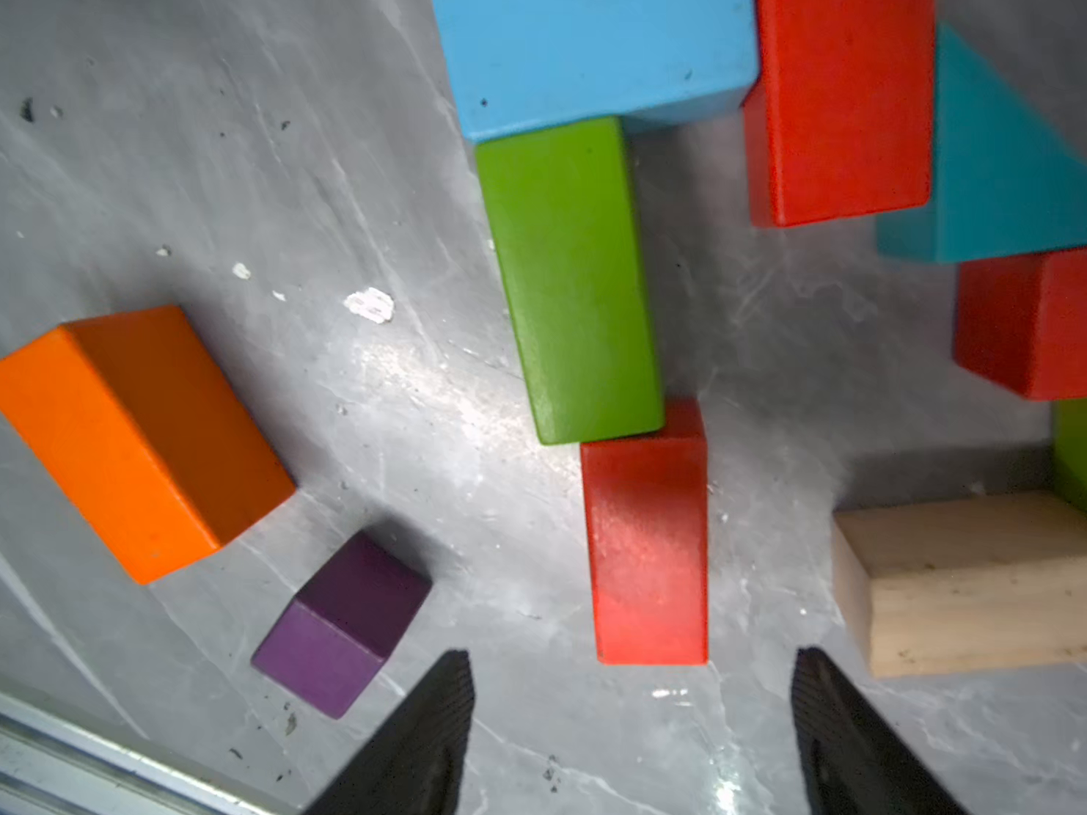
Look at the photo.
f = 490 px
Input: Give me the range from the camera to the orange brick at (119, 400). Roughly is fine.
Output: 12 centimetres
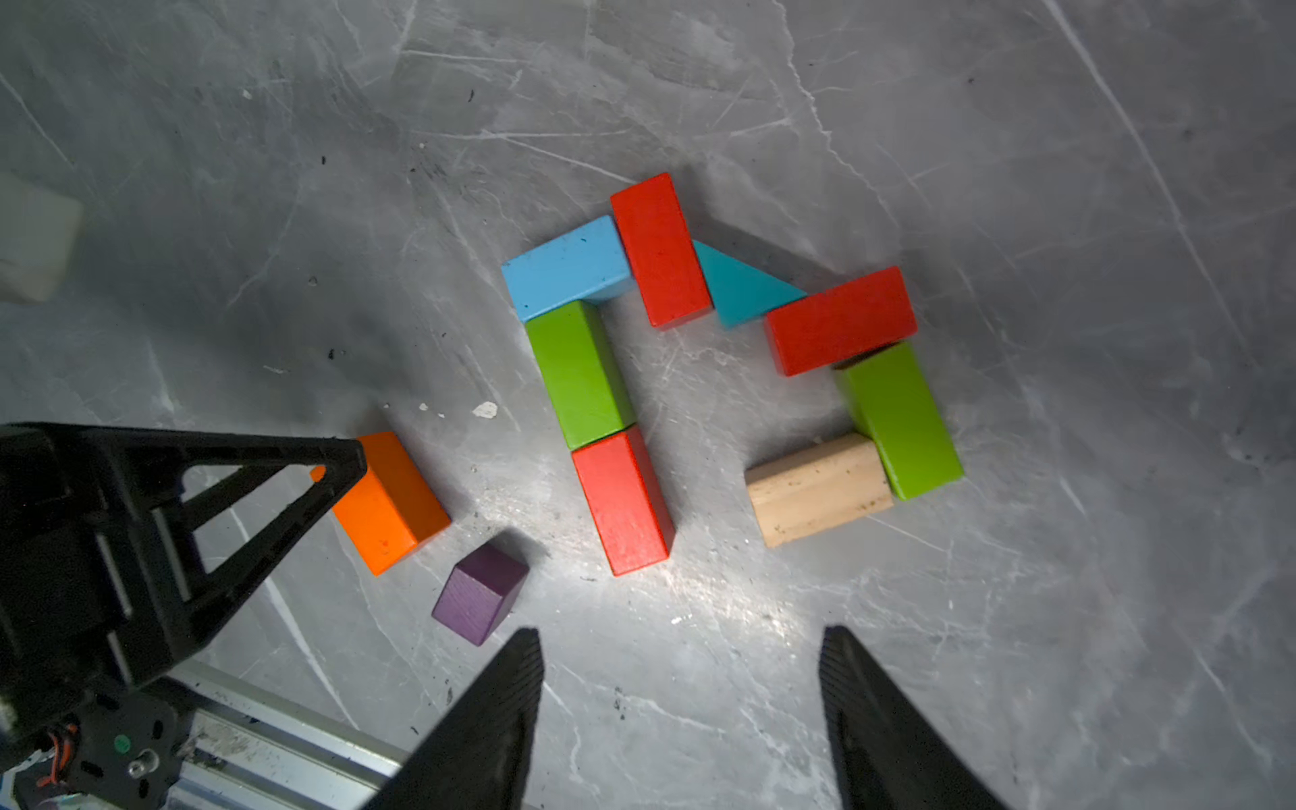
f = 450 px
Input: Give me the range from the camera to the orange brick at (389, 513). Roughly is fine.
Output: 22 centimetres
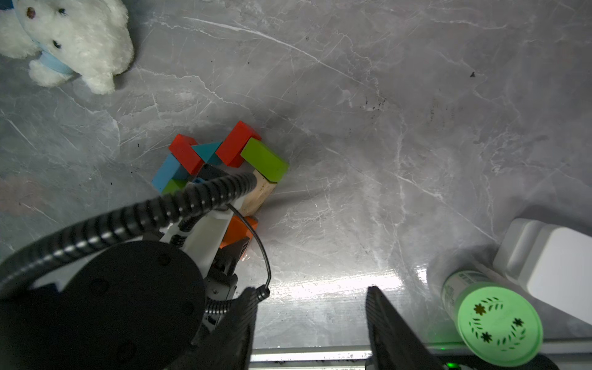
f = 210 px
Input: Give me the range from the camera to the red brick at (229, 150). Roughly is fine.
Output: 30 centimetres
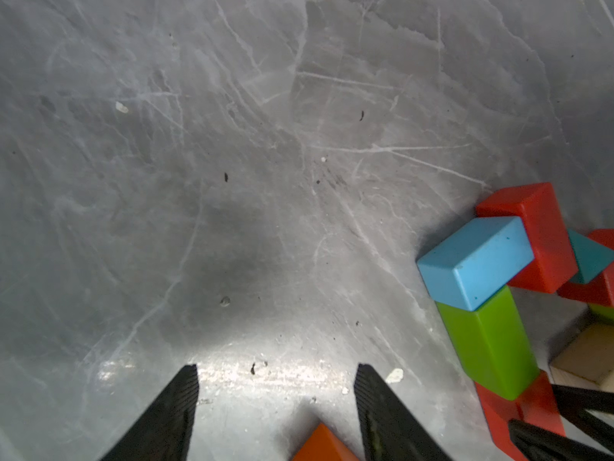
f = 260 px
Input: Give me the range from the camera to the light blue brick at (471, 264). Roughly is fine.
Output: 15 centimetres
